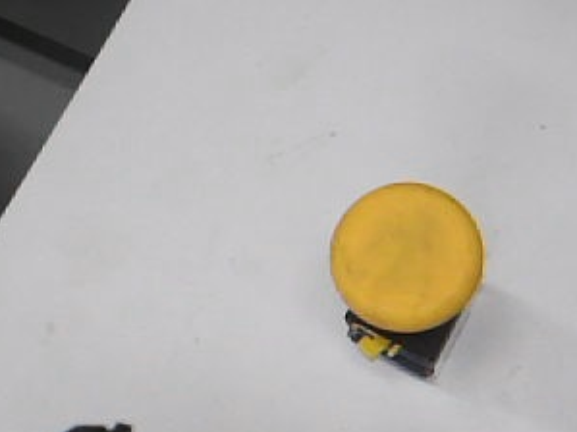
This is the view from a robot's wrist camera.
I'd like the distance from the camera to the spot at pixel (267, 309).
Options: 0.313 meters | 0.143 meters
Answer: 0.313 meters
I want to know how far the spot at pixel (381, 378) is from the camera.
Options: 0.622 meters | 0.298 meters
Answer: 0.298 meters
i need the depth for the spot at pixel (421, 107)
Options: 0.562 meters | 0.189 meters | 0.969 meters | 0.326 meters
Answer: 0.326 meters
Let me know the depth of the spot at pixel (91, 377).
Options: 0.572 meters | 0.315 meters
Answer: 0.315 meters
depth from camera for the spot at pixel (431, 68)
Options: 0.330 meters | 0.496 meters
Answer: 0.330 meters
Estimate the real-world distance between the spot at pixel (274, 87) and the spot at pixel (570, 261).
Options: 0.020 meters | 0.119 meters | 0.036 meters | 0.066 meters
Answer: 0.119 meters
